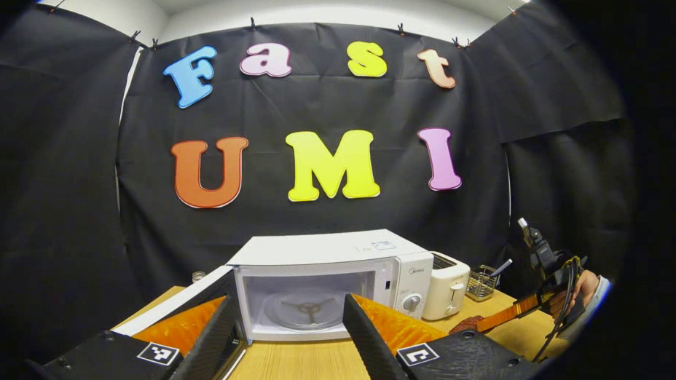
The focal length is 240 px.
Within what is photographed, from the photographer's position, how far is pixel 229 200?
763mm

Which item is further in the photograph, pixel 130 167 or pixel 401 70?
pixel 401 70

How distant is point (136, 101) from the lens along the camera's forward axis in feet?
2.101

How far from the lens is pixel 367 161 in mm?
890

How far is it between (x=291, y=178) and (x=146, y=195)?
56.5 cm

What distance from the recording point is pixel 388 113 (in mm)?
917

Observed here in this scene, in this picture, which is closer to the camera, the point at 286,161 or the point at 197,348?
the point at 197,348

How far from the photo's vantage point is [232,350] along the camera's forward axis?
0.997 ft

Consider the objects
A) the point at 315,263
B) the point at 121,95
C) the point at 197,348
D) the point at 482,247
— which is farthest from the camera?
the point at 482,247

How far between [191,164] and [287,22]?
930mm

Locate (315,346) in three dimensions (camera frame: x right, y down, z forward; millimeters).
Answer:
(-29, 384, 395)

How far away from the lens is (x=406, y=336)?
0.089 metres

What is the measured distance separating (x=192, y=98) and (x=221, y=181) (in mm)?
442

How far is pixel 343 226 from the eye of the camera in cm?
84.8

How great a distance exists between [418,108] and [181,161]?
101.4 cm

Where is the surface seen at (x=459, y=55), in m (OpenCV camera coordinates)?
(0.764, -0.882, 1.013)

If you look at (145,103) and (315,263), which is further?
(145,103)

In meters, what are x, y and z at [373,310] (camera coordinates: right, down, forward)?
(0.024, 0.081, 0.122)

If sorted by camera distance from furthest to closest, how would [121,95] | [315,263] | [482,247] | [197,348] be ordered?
[482,247], [121,95], [315,263], [197,348]

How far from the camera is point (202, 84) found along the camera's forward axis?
78.0 cm

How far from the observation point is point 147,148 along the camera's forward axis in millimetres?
664

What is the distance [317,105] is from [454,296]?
2.852 ft

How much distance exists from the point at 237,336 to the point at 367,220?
2.076 ft
